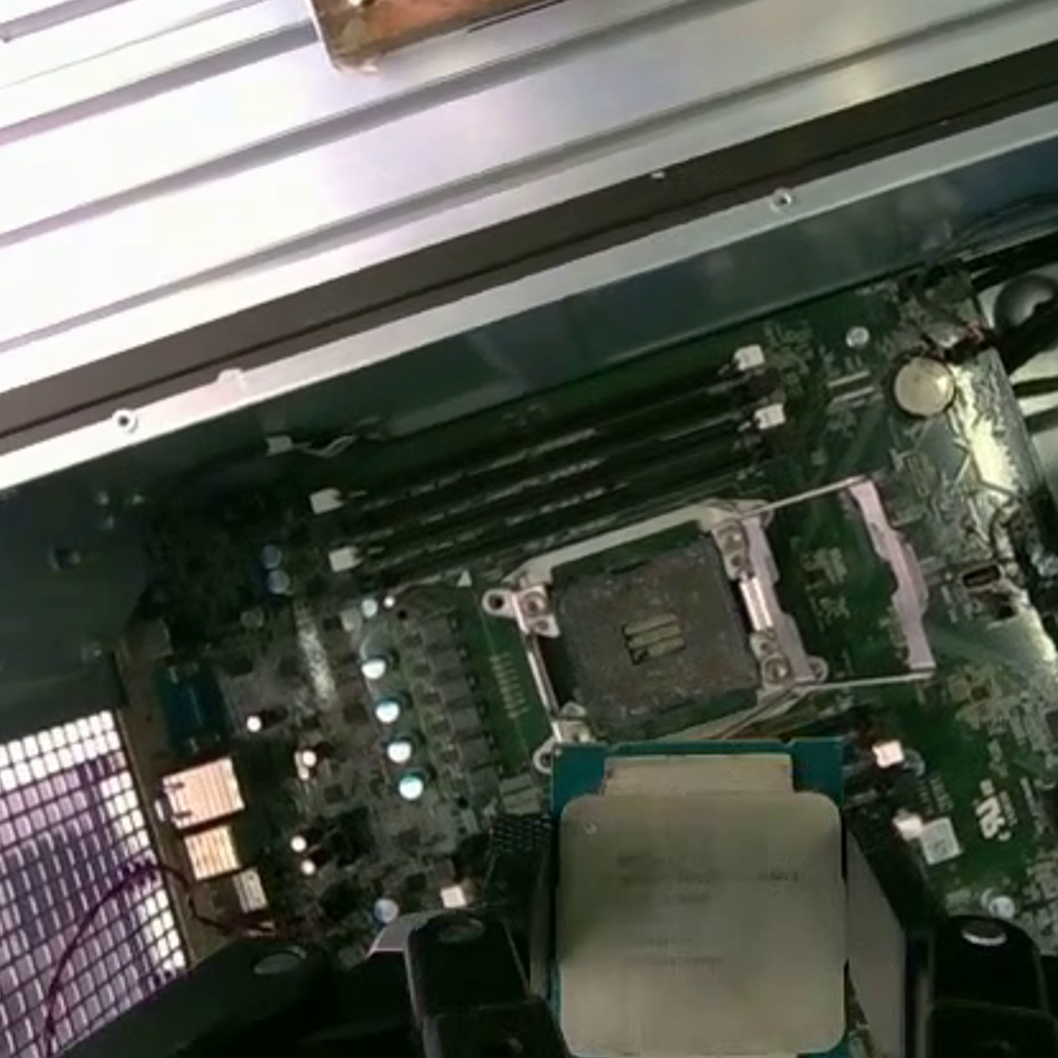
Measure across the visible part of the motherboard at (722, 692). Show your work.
Physical size ≈ 28.9 cm
Opposite edges: (175, 830), (1041, 613)
Size in the image = √((1041 − 175)² + (830 − 613)²) = 893 px
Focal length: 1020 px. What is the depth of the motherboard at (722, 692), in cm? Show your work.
Depth = focal length × physical size ÷ size in the image = 1020 × 28.9 ÷ 893 = 33.0 cm
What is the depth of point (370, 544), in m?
0.340
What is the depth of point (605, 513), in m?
0.343
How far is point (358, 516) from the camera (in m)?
0.340
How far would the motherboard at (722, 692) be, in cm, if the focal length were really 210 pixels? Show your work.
Depth = focal length × physical size ÷ size in the image = 210 × 28.9 ÷ 893 = 6.8 cm
